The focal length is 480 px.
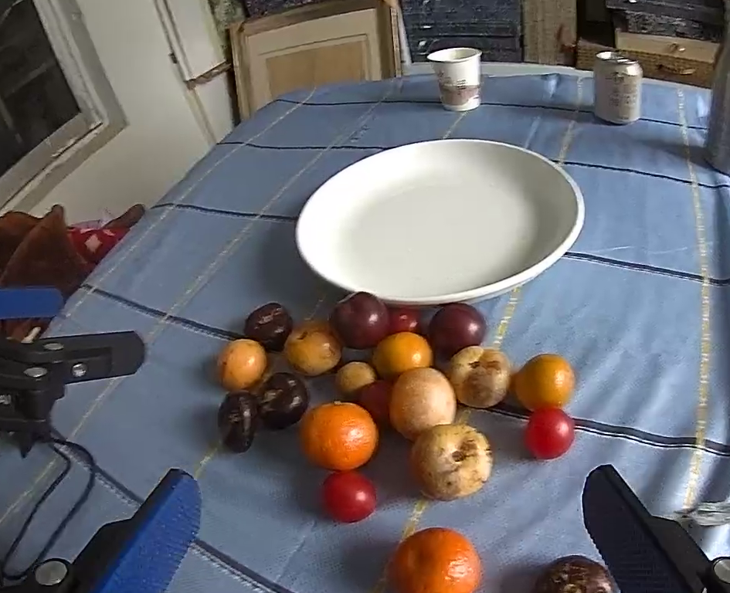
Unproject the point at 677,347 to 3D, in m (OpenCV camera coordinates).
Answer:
(0.227, 0.033, 0.292)

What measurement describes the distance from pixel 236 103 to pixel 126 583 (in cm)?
193.3

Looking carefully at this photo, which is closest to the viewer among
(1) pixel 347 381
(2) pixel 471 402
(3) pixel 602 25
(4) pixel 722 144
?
(2) pixel 471 402

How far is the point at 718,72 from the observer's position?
1.225 ft

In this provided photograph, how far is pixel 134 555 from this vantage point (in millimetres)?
77

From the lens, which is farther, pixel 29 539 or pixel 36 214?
pixel 36 214

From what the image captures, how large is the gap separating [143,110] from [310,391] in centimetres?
146.4

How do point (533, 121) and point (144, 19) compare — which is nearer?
point (533, 121)

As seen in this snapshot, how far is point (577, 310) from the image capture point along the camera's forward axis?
13.39 inches

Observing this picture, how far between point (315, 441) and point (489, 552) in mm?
119

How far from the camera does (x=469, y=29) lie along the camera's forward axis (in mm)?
1336

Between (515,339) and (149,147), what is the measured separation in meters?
1.515

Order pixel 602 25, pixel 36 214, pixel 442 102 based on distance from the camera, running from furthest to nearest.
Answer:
pixel 602 25
pixel 36 214
pixel 442 102

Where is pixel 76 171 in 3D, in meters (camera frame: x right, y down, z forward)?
(-0.885, -0.399, 1.236)

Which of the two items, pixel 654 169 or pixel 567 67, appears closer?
pixel 654 169

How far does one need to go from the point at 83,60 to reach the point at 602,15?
5.482ft

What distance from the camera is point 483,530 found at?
241mm

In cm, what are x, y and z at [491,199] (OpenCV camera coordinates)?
(12.4, -9.8, 45.5)

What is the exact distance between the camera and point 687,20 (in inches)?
37.71

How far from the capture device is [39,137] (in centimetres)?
117.6

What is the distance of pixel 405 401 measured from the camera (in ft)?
0.906

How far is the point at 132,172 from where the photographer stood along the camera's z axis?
1.420 meters

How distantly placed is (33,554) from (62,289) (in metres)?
0.625
